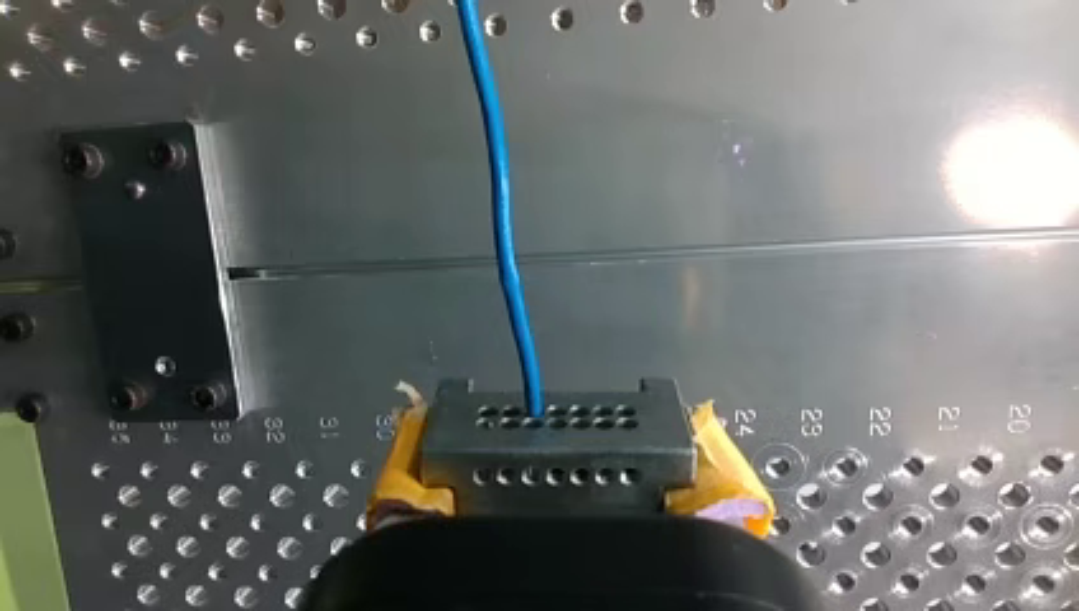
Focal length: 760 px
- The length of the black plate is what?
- 9.8 cm
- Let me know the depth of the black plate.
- 25.7 cm
